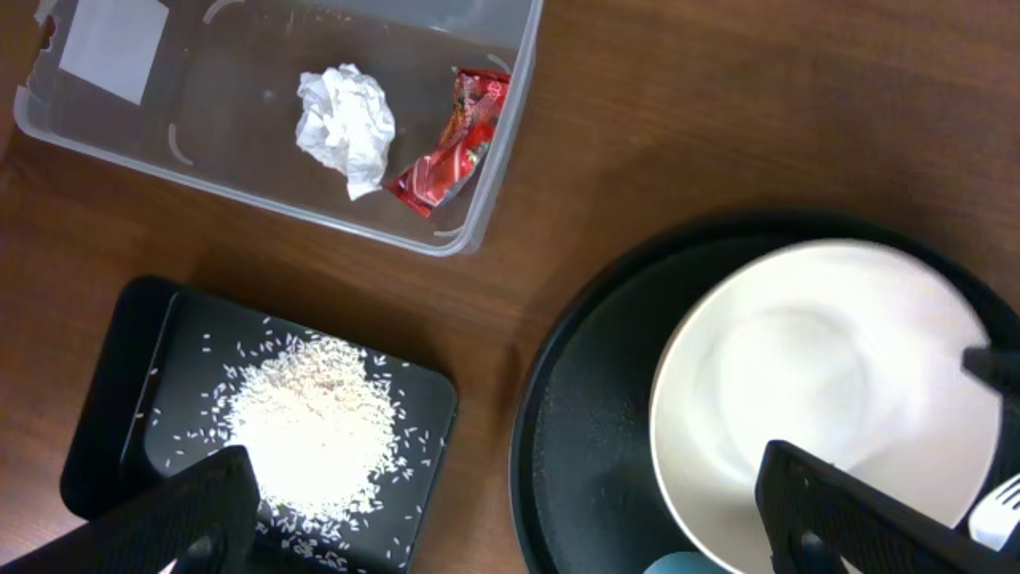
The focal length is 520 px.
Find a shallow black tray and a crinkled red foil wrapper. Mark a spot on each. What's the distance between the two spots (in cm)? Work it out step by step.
Shallow black tray: at (596, 526), depth ~ 37.0 cm
Crinkled red foil wrapper: at (426, 185), depth ~ 37.0 cm
Gap in the image plane ~ 27.3 cm
Depth gap = 37.0 - 37.0 = 0.0 cm
Distance = sqrt(gap in the image plane**2 + depth gap**2) = sqrt(27.3**2 + 0.0**2) = 27.3 cm
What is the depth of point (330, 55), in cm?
41.3
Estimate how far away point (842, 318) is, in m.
0.36
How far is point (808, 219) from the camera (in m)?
0.35
